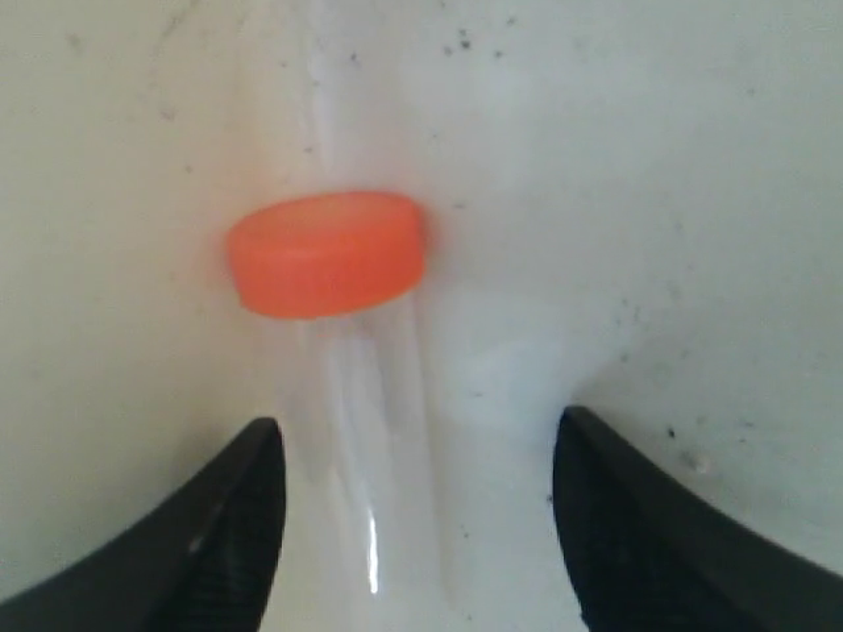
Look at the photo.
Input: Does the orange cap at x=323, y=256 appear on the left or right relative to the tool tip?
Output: Left
